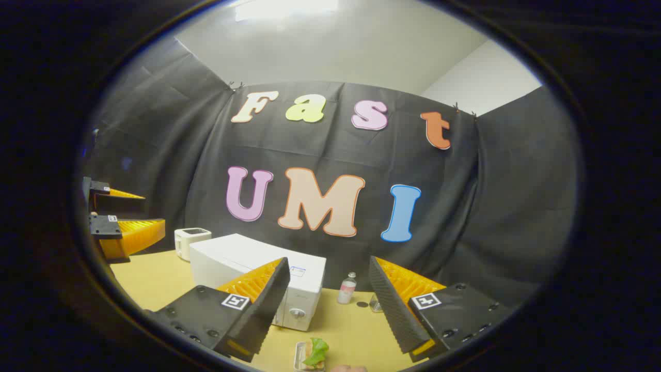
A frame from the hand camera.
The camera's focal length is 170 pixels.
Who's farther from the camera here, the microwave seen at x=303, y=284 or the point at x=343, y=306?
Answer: the point at x=343, y=306
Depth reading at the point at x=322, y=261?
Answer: 59.6 centimeters
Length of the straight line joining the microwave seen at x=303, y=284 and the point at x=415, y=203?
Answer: 68.8 centimeters
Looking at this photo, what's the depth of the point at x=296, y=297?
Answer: 33.2 centimeters
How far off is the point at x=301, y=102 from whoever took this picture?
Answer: 95.0 centimeters
